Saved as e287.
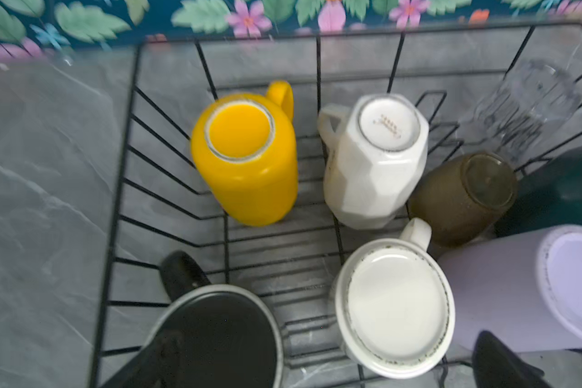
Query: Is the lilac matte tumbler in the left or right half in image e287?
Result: Right.
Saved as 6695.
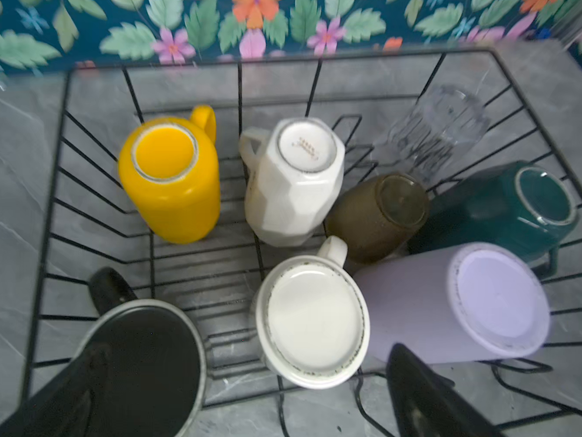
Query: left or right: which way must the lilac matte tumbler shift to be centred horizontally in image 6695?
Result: Left.
